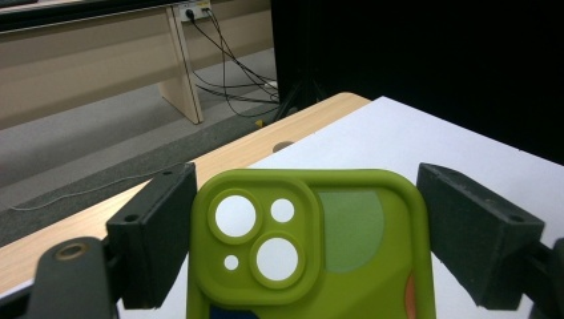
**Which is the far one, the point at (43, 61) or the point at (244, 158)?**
the point at (43, 61)

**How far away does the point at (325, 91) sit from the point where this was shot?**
1485 mm

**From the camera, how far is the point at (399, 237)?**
81 mm

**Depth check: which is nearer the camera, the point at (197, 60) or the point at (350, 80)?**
the point at (350, 80)

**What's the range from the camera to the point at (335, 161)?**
441 mm

